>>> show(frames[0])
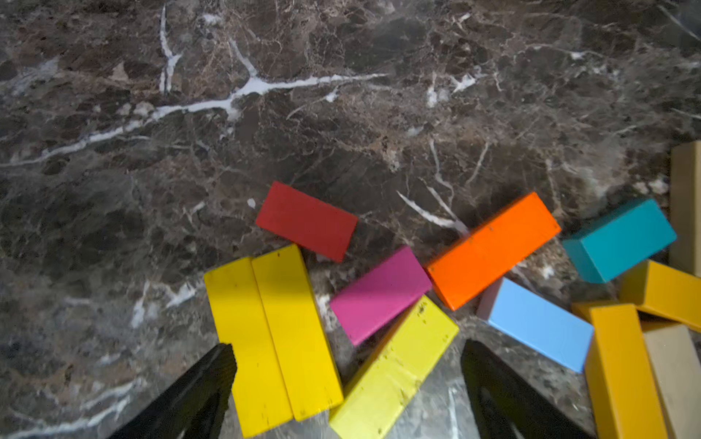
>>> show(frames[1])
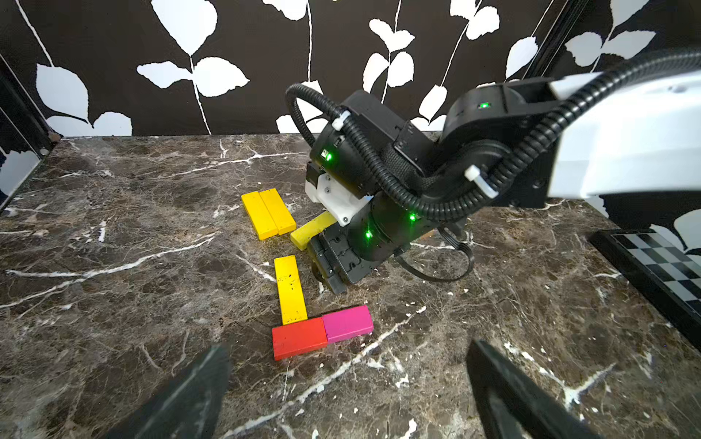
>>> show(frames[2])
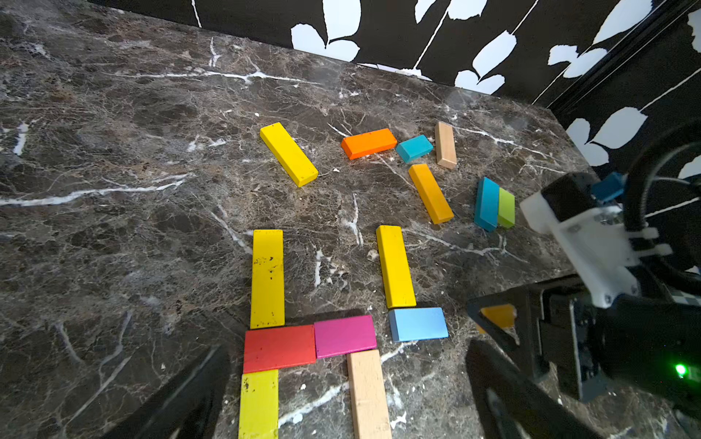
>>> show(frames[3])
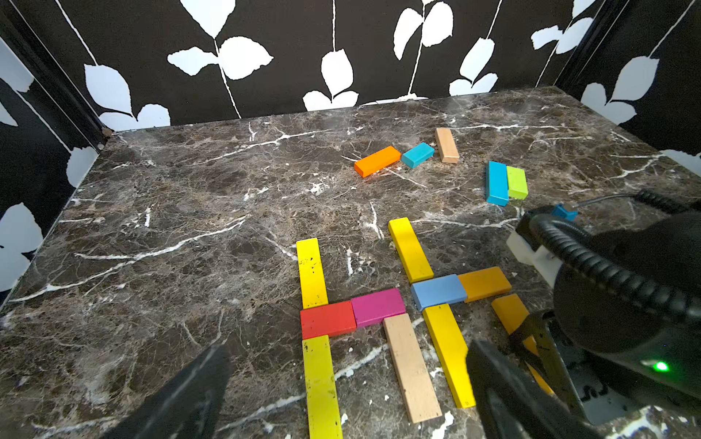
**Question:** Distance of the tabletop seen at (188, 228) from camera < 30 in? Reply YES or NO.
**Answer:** YES

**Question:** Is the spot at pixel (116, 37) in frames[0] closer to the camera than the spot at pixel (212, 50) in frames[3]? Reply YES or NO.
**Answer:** YES

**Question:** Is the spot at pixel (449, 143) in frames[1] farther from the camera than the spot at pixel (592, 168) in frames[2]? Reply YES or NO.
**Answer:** NO

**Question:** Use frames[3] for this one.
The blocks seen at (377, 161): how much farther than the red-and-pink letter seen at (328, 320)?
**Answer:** About 7.0 in

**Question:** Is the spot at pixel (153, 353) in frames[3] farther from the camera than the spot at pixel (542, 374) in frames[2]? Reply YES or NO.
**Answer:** YES

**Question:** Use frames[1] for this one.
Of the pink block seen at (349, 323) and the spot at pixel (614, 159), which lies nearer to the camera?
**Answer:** The spot at pixel (614, 159)

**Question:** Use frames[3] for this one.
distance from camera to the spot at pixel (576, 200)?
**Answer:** About 16.4 in

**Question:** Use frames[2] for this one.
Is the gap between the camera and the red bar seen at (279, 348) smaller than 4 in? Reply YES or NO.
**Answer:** NO

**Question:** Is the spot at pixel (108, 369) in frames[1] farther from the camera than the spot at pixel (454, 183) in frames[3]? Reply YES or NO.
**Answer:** NO

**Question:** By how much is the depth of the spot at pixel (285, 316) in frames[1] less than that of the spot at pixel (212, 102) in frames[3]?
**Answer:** 10.2 in

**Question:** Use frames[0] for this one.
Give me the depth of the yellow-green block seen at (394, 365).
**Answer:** About 5.8 in

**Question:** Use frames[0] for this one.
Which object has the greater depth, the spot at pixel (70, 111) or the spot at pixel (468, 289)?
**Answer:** The spot at pixel (70, 111)

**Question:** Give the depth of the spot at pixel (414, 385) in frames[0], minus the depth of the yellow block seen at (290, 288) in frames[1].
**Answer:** -6.8 in

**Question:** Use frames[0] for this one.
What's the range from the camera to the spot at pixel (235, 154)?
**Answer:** About 7.0 in

